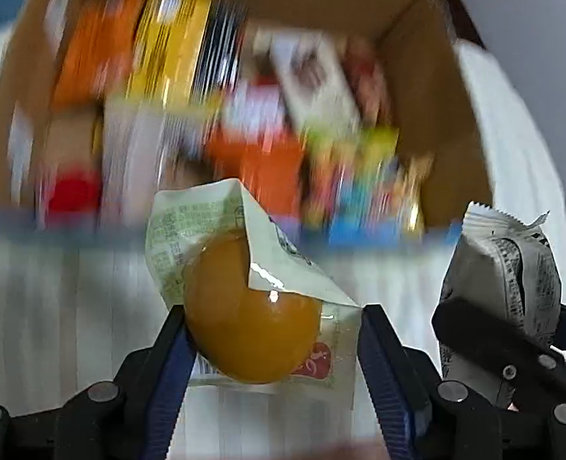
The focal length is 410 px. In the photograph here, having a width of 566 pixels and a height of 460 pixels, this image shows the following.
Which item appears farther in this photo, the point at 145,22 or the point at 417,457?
the point at 145,22

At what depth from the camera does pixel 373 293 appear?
0.34 metres

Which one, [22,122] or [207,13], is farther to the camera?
[207,13]

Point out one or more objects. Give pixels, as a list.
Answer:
- clear pouch [256,280]

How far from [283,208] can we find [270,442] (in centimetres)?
19.2

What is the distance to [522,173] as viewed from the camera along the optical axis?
0.44m

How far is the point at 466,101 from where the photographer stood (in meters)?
0.30

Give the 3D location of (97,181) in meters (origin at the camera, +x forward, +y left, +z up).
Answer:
(0.271, 0.135, 0.034)

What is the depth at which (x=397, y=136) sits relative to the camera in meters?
0.39

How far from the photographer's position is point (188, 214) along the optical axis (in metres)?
0.12

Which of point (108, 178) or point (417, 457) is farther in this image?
point (108, 178)

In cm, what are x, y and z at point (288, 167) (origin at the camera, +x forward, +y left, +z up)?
(31.1, -0.4, 4.8)

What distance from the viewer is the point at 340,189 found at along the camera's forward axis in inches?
12.80

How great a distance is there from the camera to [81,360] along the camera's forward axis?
270 millimetres

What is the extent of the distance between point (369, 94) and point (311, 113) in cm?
7.5

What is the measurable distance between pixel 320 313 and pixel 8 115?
0.762ft

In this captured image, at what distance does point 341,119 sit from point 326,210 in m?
0.10

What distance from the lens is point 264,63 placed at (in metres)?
0.35
